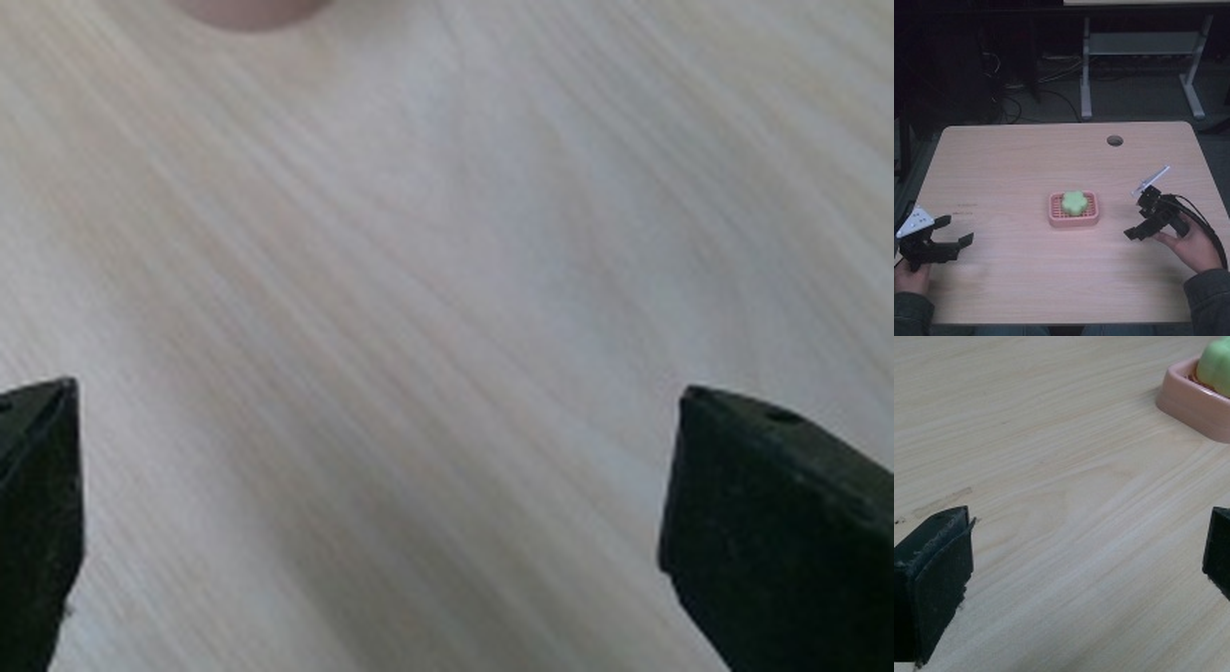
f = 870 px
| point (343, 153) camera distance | 155 mm |
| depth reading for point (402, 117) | 159 mm |
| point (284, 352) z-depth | 147 mm |
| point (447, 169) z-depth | 158 mm |
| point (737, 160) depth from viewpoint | 164 mm |
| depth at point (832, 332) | 159 mm |
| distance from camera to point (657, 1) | 168 mm |
